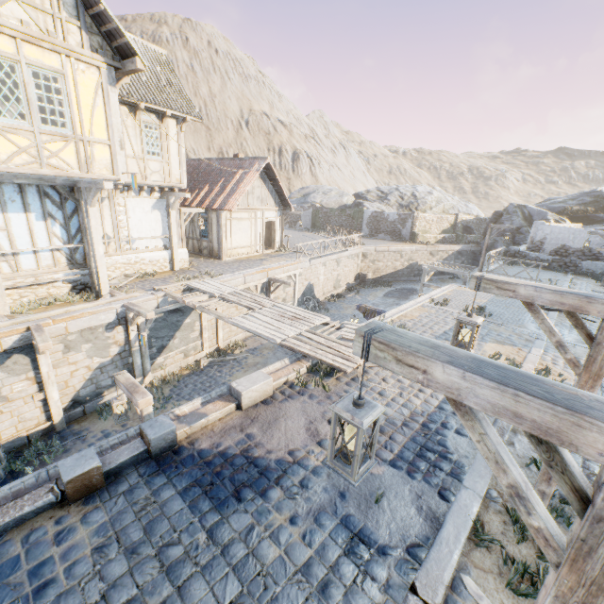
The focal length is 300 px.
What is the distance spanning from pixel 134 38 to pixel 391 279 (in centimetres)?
2444

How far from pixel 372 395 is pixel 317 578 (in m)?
3.50

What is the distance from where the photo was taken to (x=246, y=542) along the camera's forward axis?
352 centimetres

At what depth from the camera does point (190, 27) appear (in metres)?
79.9

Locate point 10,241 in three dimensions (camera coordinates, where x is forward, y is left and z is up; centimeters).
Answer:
(908, 875, 183)

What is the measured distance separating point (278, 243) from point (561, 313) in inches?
656

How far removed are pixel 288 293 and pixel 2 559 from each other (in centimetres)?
1587

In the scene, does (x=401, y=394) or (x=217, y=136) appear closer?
(x=401, y=394)

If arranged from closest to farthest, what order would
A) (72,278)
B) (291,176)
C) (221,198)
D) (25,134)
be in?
(25,134) → (72,278) → (221,198) → (291,176)

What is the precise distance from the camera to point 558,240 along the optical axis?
2169 centimetres

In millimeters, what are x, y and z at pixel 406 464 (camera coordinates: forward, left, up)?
(4691, -1620, -2529)

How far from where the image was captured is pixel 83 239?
34.4 ft

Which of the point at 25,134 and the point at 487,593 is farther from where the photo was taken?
the point at 25,134

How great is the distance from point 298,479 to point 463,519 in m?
2.18

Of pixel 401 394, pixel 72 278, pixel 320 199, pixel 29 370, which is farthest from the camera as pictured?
pixel 320 199

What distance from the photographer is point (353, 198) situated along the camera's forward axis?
4088 centimetres

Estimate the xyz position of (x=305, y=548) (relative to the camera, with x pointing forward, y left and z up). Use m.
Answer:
(3.49, -0.04, -2.85)

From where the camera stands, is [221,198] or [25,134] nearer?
[25,134]

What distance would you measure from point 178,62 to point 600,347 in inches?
3643

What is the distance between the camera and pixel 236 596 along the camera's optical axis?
9.95 feet

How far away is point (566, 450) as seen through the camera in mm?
1516

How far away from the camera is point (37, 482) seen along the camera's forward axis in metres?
4.04

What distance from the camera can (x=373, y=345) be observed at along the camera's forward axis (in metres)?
1.97
